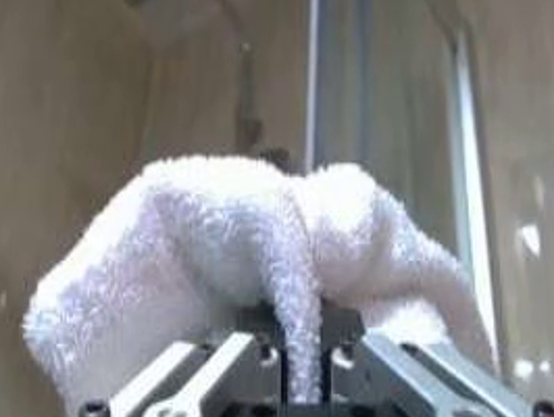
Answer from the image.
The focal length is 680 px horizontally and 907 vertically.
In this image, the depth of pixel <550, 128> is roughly 115.7 cm.
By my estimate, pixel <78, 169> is 162.7 cm from the camera.
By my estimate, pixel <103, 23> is 177.1 cm from the camera.
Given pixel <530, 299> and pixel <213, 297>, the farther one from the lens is pixel <530, 299>.
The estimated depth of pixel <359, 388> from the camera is 17.4 cm.
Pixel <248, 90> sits 162.2 cm from the camera.
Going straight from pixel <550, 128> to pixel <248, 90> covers 71.9 cm.
